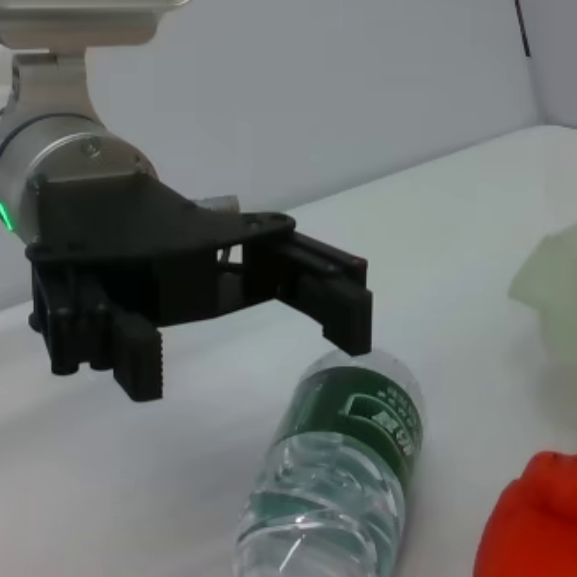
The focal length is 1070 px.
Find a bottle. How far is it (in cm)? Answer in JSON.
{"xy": [326, 514], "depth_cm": 38.4}
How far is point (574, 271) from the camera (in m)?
0.536
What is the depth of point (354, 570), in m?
0.375
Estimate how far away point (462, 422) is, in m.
0.523
